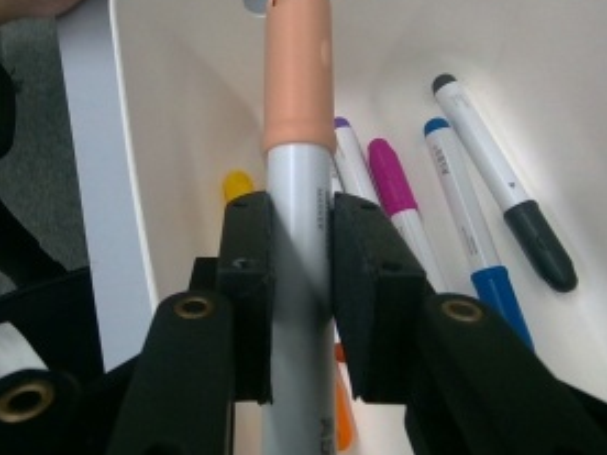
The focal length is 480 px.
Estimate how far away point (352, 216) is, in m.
0.09
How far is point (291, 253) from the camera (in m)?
0.09
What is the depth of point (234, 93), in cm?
26.5
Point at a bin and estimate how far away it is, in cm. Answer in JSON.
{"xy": [566, 18], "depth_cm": 20.6}
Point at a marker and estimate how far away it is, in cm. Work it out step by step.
Pixel: (535, 236)
Edges: (438, 79), (569, 291)
Apparent size = √((569 − 438)² + (291 − 79)²) = 249 px
True size ≈ 13.1 cm
Distance from the camera = focal length × true size / apparent size = 480 × 13.1 / 249 = 25.3 cm
